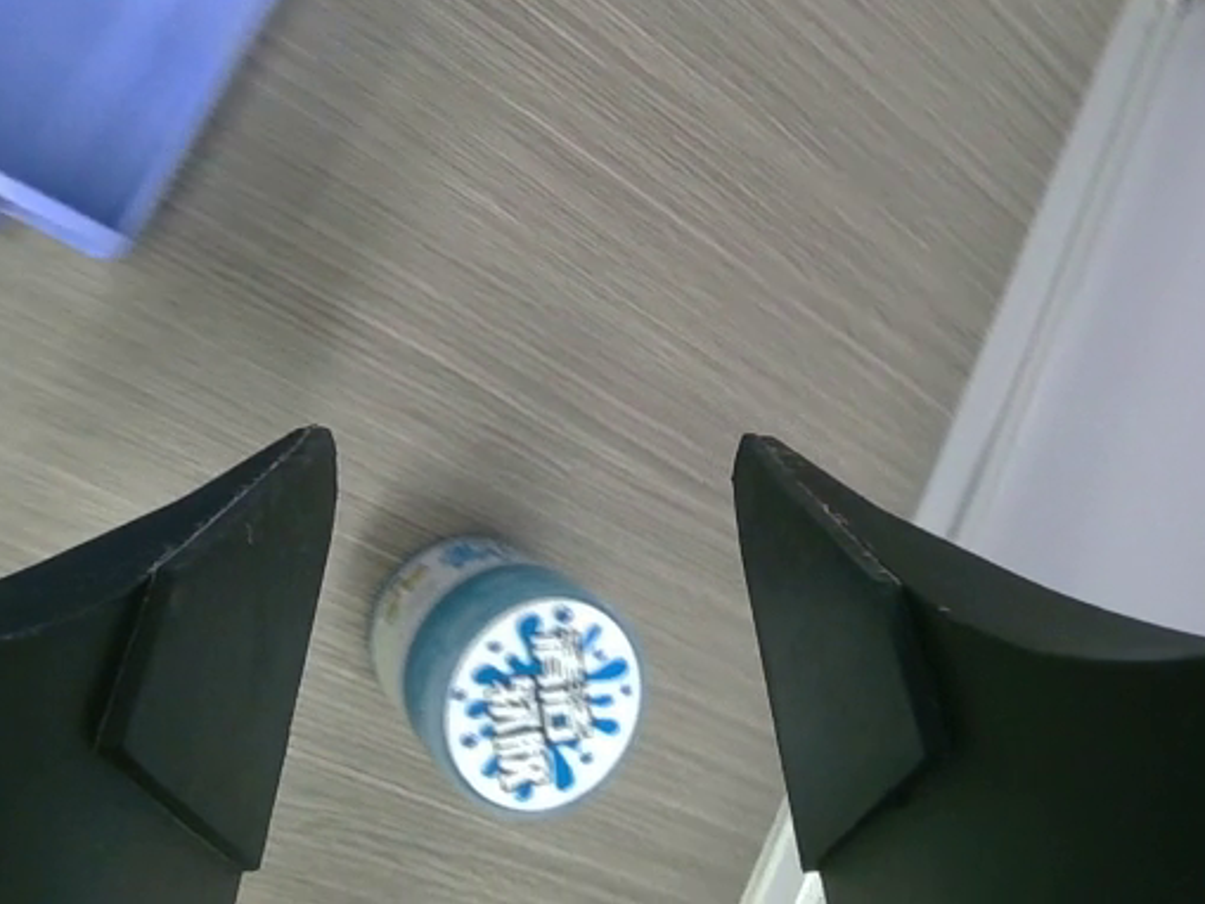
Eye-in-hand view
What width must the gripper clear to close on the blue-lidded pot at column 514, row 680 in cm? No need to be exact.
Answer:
6 centimetres
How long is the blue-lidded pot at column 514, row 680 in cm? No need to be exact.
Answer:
9 centimetres
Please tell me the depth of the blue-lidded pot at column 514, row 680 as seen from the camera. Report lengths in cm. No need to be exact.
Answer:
25 centimetres
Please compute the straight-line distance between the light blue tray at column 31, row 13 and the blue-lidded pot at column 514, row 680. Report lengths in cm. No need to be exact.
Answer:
23 centimetres
